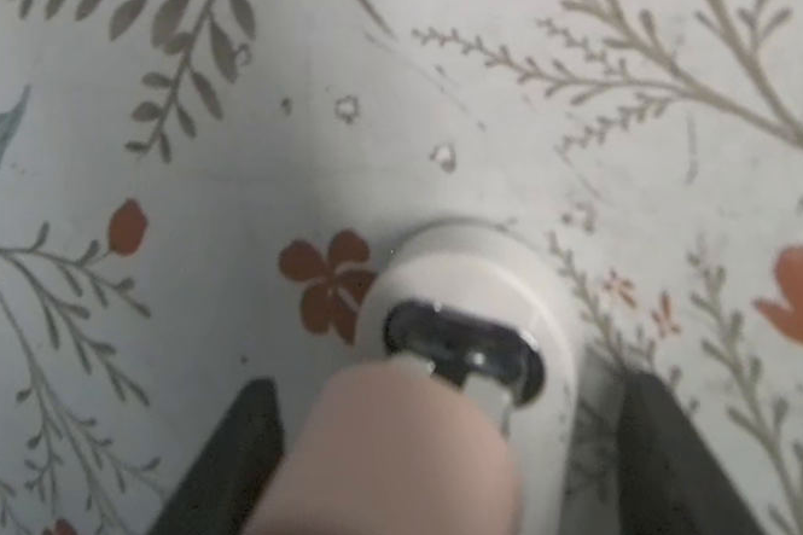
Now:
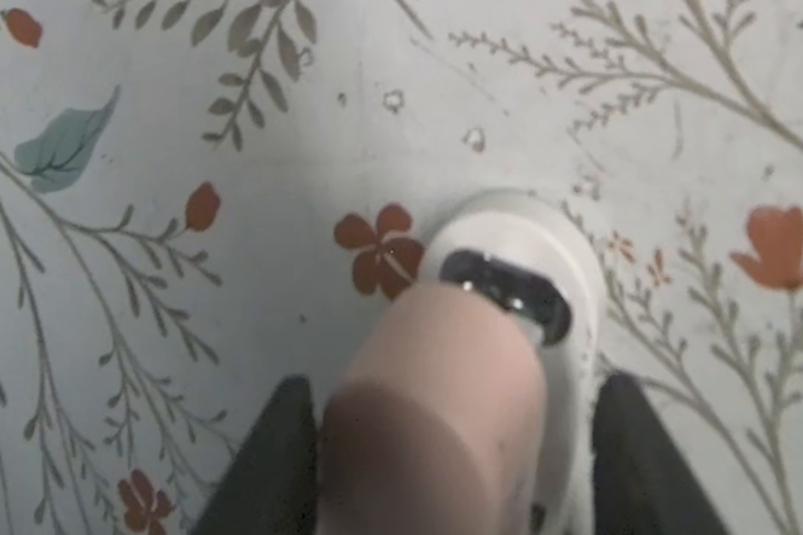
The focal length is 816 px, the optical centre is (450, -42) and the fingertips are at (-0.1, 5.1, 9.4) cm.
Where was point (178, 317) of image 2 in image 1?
[102, 351]
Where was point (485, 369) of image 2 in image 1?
[441, 474]
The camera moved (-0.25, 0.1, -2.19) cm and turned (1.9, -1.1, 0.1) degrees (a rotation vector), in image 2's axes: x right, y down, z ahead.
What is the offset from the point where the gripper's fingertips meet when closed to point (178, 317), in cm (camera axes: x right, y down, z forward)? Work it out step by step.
Same point in image 1: (102, 351)
Lens distortion: small
Without the rotation = (102, 351) rotated by (-1.9, 1.1, -0.1) degrees = (115, 382)
Parallax in y = 382 - 317 = 65 px
Pixels from centre = 382 - (-42) = 424 px
Depth = (focal length * move down - pixels from centre * move ahead) / parallax = (816 * 0.1 - 424 * (-2.19)) / 65 = (81.6 - (-928.56)) / 65 = 1010.16 / 65 = 15.5 cm
Right of the camera ≈ -5.2 cm
Down from the camera ≈ 6.4 cm
Offset = (right, down, depth) - fingertips = (-5.2, 6.4, 15.5) - (-0.1, 5.1, 9.4) = (-5.1, 1.3, 6.1) cm
Would closing now pinch that exact spot? no
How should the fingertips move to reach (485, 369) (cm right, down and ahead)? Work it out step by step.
Same point in image 1: (441, 474)
Lens distortion: small
Without the rotation = (441, 474) rotated by (-1.9, 1.1, -0.1) degrees = (458, 513)
Parallax in y = 513 - 369 = 144 px
Pixels from centre = 513 - (-42) = 555 px
Depth = (focal length * move down - pixels from centre * move ahead) / parallax = (816 * 0.1 - 555 * (-2.19)) / 144 = (81.6 - (-1215.45)) / 144 = 1297.05 / 144 = 9.0 cm
Right of the camera ≈ 0.4 cm
Down from the camera ≈ 4.3 cm
Offset = (right, down, depth) - fingertips = (0.4, 4.3, 9.0) - (-0.1, 5.1, 9.4) = (0.5, -0.8, -0.4) cm
Would closing now pinch that exact spot? yes
